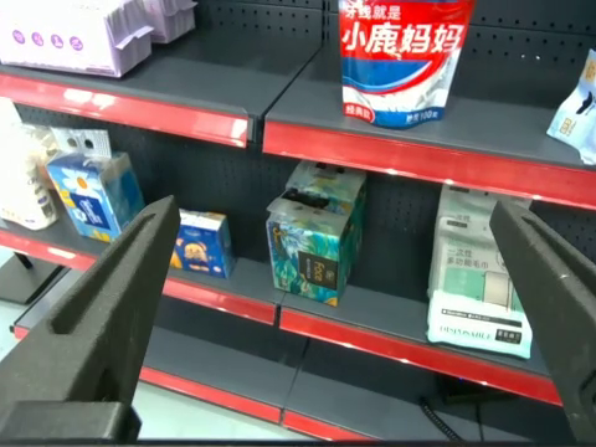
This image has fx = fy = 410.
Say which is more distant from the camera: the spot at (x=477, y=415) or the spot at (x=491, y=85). the spot at (x=477, y=415)
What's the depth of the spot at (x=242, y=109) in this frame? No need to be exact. 52 centimetres
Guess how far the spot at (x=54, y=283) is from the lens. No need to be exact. 122 centimetres
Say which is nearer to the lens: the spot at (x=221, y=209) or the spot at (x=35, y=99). the spot at (x=35, y=99)
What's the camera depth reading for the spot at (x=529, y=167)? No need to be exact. 44 centimetres
